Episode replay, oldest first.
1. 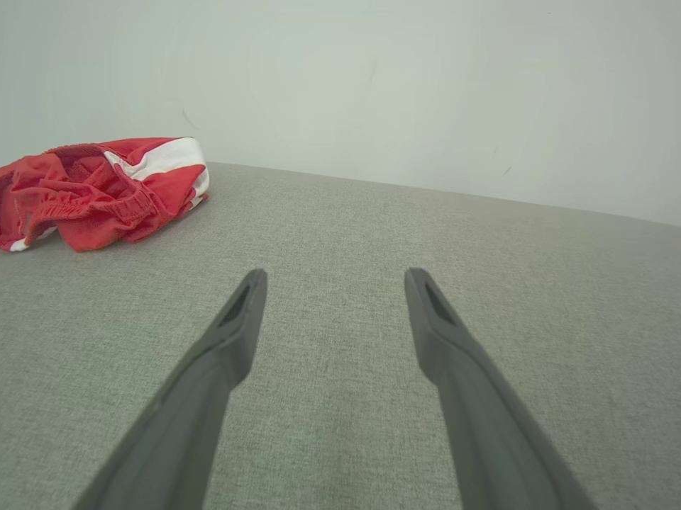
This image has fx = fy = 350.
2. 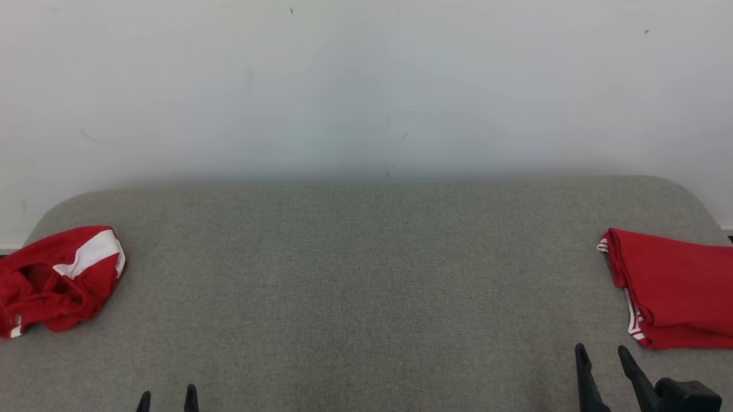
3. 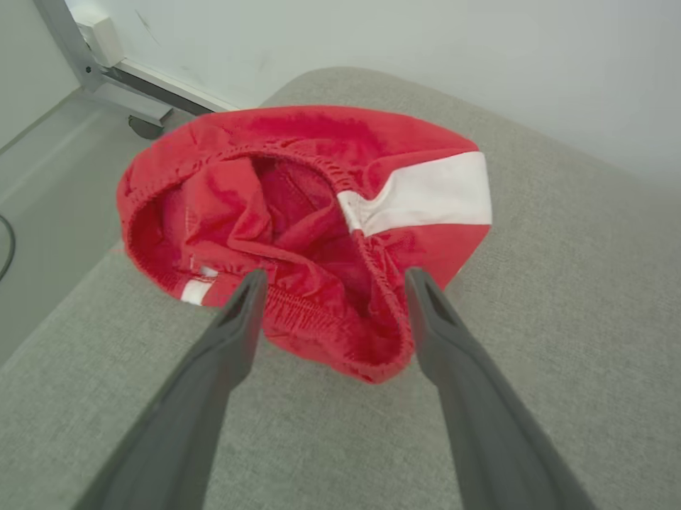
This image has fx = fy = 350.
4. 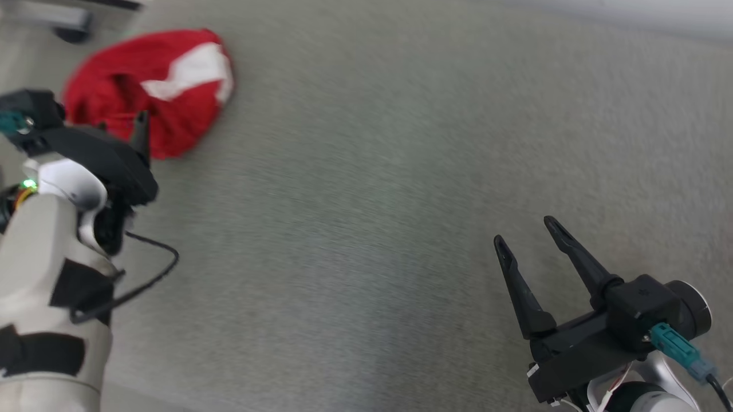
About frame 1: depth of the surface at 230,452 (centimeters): 16.5
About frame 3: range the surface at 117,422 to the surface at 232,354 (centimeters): 13.5
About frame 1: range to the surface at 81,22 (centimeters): 55.1
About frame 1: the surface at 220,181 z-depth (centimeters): 42.6
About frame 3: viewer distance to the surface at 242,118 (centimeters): 20.6
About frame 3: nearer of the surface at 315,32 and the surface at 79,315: surface at 79,315
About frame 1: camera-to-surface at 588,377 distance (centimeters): 21.9
